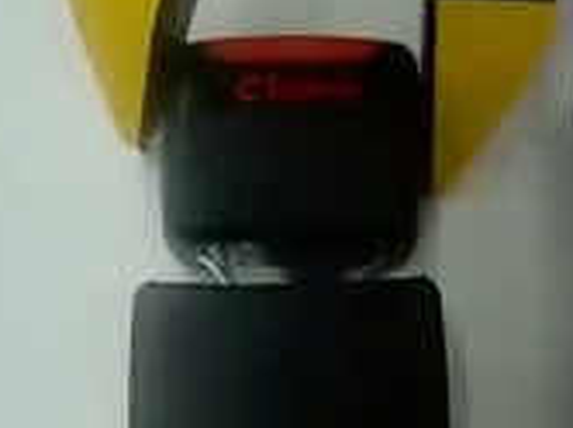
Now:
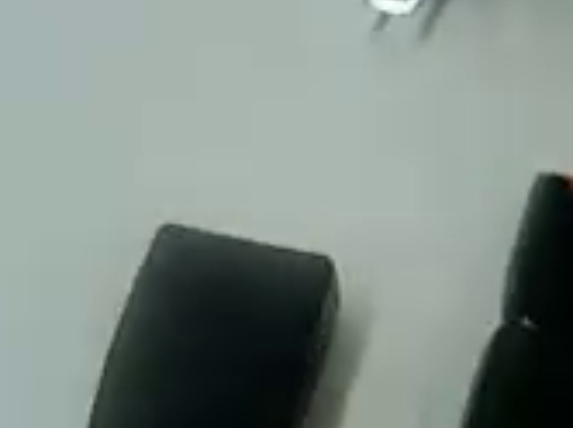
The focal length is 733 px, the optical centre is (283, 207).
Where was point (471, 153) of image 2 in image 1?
hidden
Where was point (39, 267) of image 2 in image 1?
out of view
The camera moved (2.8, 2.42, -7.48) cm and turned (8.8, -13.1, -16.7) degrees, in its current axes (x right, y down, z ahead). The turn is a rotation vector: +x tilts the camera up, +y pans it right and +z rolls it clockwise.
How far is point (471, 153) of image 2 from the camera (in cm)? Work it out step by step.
In image 1: hidden, so can't triangulate
Depth by eye ~ 23.1 cm
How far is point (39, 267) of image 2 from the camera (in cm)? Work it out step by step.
In image 1: out of view, so can't triangulate
Depth by eye ~ 21.9 cm
